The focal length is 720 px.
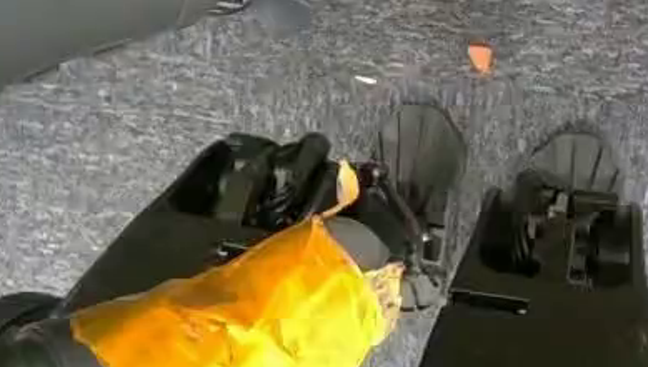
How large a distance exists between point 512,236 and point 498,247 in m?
0.012

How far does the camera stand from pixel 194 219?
0.376 meters

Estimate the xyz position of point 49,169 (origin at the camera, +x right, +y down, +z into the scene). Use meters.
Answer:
(-0.366, -0.020, 1.014)

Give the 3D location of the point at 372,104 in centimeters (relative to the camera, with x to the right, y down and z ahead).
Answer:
(5.8, -9.2, 82.9)

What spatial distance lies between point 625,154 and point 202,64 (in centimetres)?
51.1

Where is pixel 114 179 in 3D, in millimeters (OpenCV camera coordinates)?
(-272, -6, 981)

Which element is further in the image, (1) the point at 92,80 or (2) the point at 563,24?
(1) the point at 92,80

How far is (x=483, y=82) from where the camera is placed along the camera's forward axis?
2.550 ft

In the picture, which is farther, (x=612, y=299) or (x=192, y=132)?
(x=192, y=132)

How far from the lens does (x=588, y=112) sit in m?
0.741

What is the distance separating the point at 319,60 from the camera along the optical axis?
33.12 inches

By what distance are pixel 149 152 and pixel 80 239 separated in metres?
0.173

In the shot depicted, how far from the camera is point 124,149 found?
3.168 feet

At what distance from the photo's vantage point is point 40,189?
102.7 centimetres

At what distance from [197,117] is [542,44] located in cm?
43.3

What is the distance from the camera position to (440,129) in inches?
31.61

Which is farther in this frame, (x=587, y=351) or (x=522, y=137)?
(x=522, y=137)

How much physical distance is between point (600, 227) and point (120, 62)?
28.65 inches

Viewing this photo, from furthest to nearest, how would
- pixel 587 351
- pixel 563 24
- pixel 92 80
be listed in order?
pixel 92 80 > pixel 563 24 > pixel 587 351

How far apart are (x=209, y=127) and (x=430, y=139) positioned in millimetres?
285

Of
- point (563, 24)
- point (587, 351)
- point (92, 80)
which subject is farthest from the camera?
point (92, 80)

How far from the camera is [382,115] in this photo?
2.718 feet

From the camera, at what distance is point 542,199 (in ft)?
1.210
